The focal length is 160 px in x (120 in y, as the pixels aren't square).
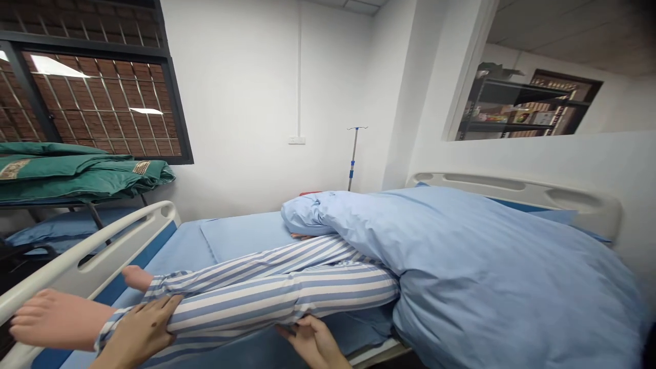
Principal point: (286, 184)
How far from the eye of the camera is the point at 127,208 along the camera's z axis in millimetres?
1326

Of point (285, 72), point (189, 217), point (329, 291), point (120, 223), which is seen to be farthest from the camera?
point (189, 217)

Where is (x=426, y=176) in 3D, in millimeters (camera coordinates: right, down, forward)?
(1240, -92, 1409)

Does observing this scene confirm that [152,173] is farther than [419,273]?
Yes

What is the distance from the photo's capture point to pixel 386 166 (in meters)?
1.490

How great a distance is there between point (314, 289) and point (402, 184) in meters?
1.689

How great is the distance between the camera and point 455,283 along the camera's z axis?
332 mm

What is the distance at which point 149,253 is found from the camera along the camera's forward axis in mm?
733

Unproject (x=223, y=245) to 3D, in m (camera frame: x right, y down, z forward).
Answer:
(-0.326, 0.414, 0.815)

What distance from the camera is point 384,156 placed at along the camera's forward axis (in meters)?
1.457

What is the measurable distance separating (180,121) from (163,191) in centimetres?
86.5

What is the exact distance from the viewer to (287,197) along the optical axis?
1.760 metres

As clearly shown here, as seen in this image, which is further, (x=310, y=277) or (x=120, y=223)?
(x=120, y=223)

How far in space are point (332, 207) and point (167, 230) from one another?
3.104ft

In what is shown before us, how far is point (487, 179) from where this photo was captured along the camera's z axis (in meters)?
1.170

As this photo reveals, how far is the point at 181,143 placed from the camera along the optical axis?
55.95 inches

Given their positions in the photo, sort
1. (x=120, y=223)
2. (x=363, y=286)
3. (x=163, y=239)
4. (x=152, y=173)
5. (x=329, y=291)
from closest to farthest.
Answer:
(x=329, y=291) < (x=363, y=286) < (x=120, y=223) < (x=163, y=239) < (x=152, y=173)

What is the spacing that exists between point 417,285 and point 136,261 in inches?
38.05

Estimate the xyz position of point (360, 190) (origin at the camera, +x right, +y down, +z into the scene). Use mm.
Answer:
(776, 88, 1691)

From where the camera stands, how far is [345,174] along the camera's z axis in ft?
5.496

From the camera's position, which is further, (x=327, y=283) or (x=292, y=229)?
(x=292, y=229)

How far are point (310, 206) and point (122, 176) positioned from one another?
48.48 inches

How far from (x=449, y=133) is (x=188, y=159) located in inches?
87.18
